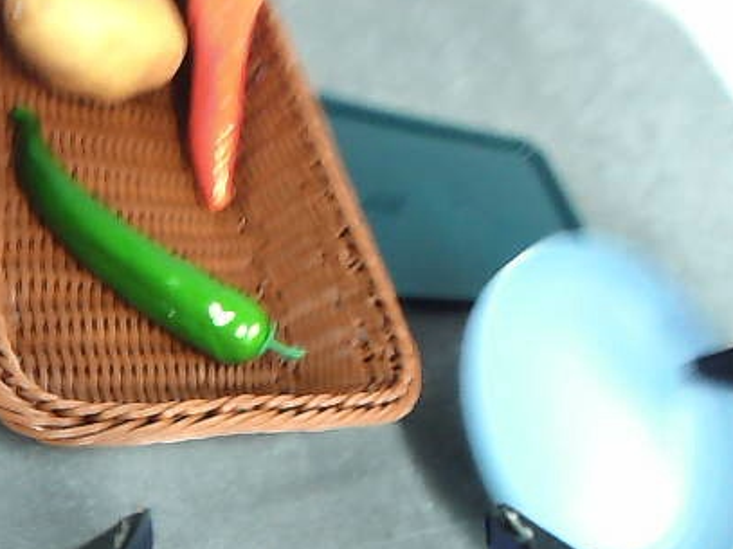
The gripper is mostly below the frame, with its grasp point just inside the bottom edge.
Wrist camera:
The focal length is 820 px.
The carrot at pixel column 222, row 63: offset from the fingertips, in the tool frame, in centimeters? left 5.1, up 7.2 and forward 32.7
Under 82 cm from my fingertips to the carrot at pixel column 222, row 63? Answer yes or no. yes
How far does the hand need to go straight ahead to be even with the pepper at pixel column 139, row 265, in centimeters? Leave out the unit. 22.3
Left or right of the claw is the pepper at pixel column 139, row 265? left
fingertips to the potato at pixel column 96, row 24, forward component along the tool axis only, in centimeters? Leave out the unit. 28.0
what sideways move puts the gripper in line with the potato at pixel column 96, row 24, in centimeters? left 10.0
